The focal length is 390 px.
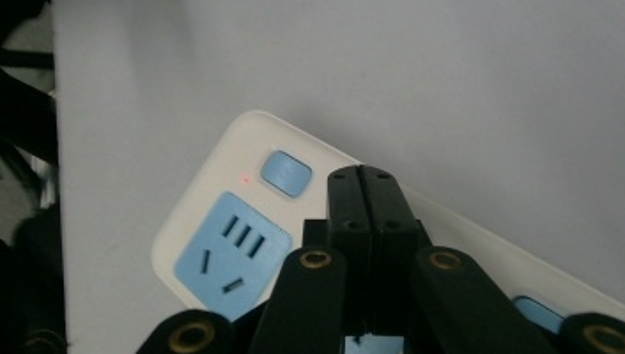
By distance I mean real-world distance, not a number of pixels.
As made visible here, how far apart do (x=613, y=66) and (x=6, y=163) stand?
1.536 meters

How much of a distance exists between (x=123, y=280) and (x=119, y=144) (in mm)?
73

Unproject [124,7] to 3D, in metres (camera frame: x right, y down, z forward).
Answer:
(-0.120, -0.108, 0.244)

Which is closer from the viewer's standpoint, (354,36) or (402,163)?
(402,163)

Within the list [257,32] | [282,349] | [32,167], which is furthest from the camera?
[32,167]

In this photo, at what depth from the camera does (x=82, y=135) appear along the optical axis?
220 millimetres

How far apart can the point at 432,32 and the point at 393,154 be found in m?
0.055

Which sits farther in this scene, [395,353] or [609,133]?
[609,133]

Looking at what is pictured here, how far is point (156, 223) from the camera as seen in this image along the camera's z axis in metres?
0.181

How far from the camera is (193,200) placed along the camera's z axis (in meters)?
0.140

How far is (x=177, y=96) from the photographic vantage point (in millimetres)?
202

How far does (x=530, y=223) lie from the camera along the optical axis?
0.123 meters

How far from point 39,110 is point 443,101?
46.1 cm

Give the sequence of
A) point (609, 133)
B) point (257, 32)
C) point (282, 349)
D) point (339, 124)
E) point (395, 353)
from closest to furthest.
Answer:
point (282, 349) → point (395, 353) → point (609, 133) → point (339, 124) → point (257, 32)

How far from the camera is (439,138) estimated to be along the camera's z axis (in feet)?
0.468

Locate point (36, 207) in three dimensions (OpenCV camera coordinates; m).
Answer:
(-0.875, 0.098, 1.227)

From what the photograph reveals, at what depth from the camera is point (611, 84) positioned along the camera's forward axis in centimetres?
12.6

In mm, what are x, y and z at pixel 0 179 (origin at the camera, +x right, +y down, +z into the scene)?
(-992, 8, 1232)

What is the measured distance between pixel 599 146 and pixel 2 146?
1509mm

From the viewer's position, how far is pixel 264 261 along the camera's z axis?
122mm

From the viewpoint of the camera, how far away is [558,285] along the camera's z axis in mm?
93

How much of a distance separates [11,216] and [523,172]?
1.578 meters

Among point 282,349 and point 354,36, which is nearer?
point 282,349
